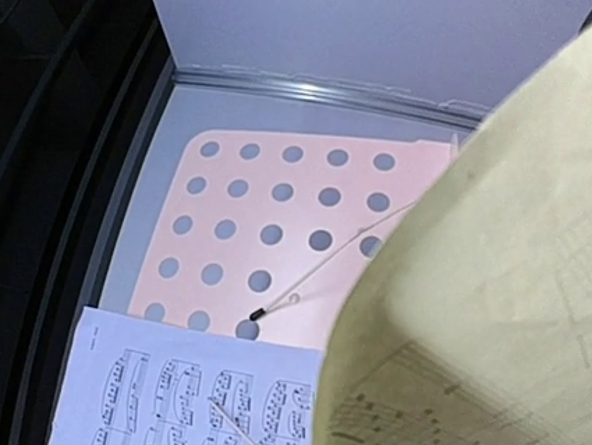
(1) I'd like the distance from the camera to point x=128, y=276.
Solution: around 84 centimetres
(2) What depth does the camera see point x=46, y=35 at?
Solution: around 228 centimetres
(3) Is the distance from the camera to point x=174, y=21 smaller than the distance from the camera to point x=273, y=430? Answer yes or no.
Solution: no
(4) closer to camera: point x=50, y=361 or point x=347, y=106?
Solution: point x=347, y=106
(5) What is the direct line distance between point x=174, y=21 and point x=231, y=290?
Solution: around 69 centimetres
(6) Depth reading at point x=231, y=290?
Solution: around 38 centimetres
